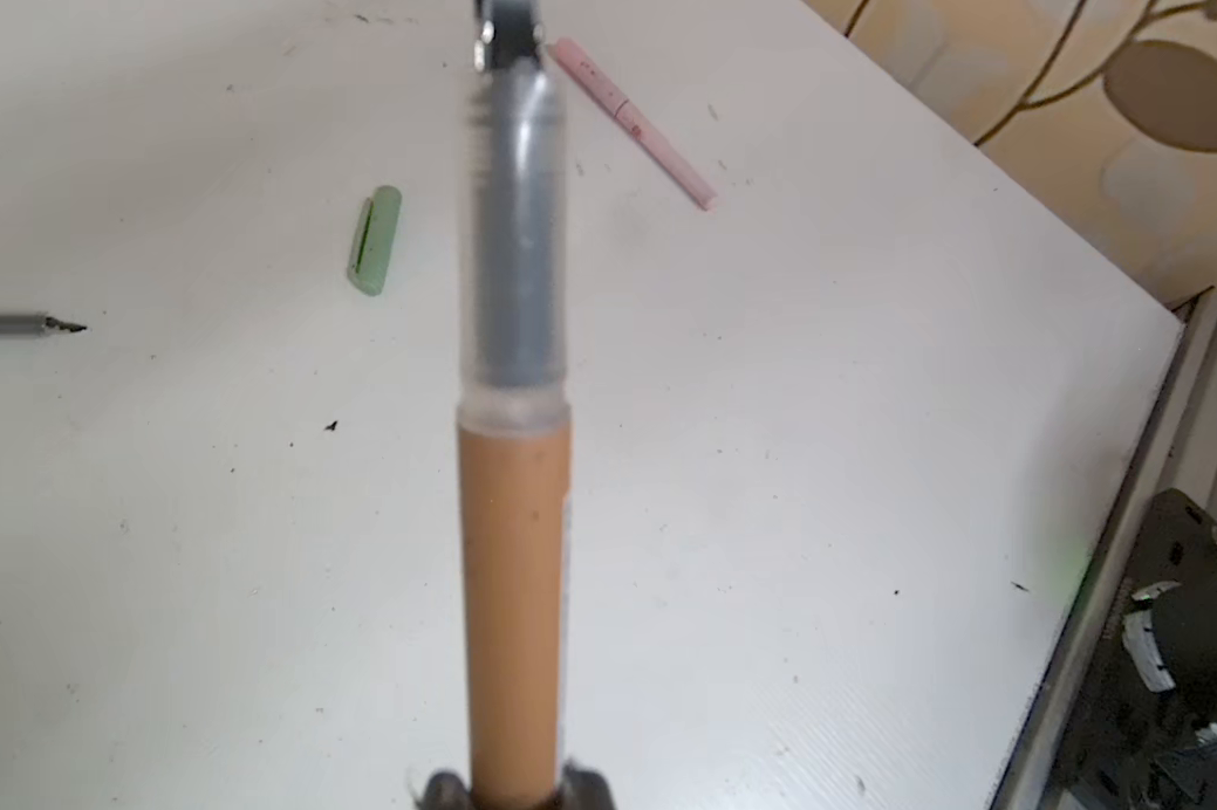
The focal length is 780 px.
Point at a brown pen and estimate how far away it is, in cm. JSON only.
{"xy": [515, 162], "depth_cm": 7.5}
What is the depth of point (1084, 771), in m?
0.34
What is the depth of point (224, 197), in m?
0.37
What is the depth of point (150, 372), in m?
0.32
